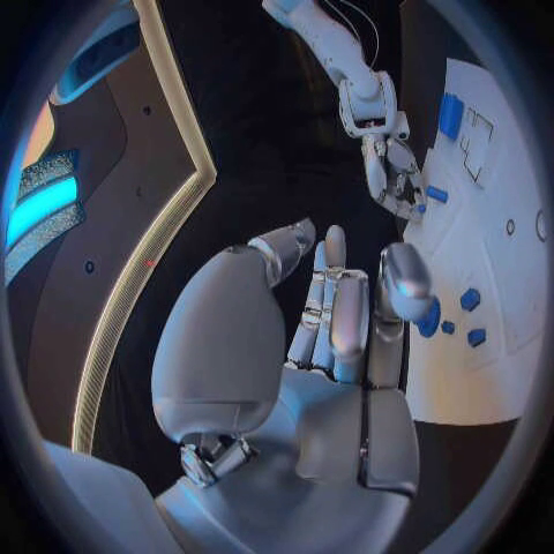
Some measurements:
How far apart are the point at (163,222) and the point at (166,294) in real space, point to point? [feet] Best guess: 2.4 ft.
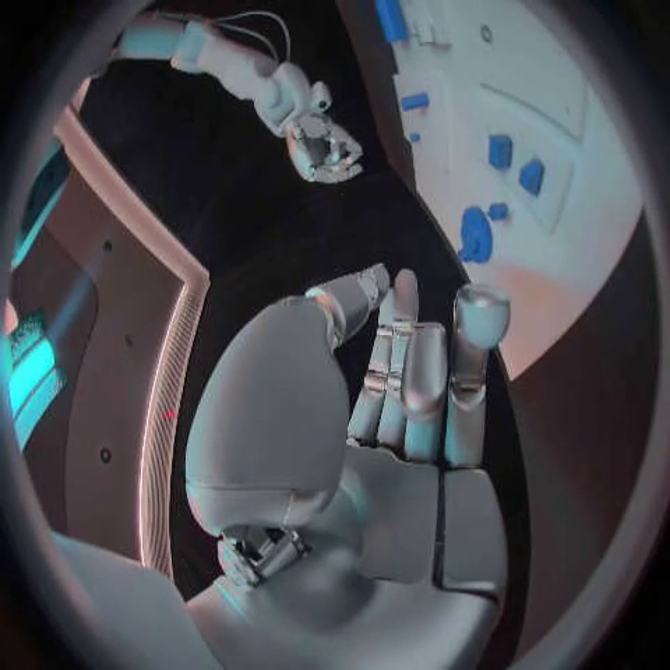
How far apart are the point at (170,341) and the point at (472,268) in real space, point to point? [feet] Best guess: 7.1 ft.
